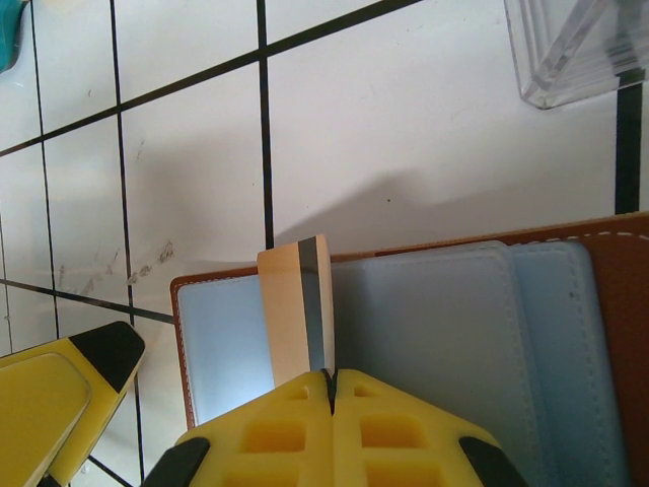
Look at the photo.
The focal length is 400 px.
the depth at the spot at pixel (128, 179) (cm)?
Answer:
19.5 cm
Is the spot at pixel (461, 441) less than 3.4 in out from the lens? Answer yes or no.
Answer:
yes
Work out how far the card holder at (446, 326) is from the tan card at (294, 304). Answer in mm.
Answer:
39 mm
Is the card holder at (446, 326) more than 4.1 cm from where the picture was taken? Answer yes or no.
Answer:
yes
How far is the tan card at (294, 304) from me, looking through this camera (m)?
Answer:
0.103 m
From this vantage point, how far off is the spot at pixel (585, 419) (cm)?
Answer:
7.1 cm
